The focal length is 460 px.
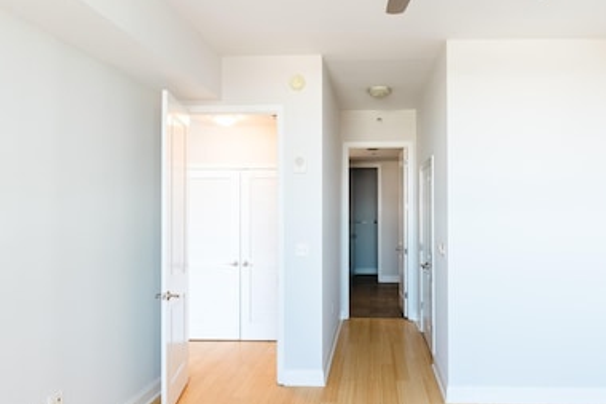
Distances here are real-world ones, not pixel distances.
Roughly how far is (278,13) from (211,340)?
3.44 meters

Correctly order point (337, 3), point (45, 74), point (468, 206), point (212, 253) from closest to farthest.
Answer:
point (45, 74) < point (337, 3) < point (468, 206) < point (212, 253)

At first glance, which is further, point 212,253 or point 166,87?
point 212,253

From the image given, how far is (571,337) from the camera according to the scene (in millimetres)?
3240

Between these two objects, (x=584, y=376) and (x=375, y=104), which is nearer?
(x=584, y=376)

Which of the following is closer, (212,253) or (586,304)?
(586,304)

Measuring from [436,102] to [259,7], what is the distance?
1786mm

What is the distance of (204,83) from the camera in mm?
3475

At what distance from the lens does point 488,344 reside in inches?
130

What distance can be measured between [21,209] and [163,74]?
4.38ft

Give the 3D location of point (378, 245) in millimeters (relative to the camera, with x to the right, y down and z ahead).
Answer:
(1496, 854, 8980)

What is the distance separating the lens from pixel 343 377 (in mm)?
3860

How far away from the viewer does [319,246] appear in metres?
3.75

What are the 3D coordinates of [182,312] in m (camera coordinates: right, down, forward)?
(-0.92, 0.85, 3.54)

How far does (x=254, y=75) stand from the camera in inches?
151

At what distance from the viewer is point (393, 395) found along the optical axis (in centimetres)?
347

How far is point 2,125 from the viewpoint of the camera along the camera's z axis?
211 centimetres

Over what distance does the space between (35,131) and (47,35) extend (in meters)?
0.49

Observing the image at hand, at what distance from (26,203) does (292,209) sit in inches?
77.5

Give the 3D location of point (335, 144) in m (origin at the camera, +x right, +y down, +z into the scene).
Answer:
(0.37, -0.63, 5.14)

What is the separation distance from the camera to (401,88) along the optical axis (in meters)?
4.83

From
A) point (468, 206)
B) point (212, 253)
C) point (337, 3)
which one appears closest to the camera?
point (337, 3)

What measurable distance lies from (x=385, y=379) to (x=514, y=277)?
137 centimetres
